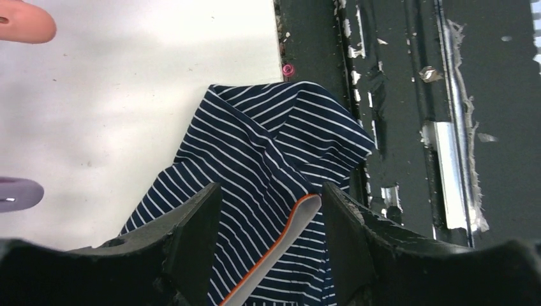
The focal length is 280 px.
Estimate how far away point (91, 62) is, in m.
0.205
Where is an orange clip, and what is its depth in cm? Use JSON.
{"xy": [27, 22], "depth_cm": 10.4}
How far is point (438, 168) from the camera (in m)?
0.178
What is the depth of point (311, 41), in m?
0.204
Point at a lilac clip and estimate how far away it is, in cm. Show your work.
Location: (21, 191)
Endpoints: (22, 178), (22, 209)
Size in the image = 209 - 178 = 31 px
Real size ≈ 1.5 cm
Distance = focal length · real size / size in the image = 280 · 1.5 / 31 = 13.5 cm
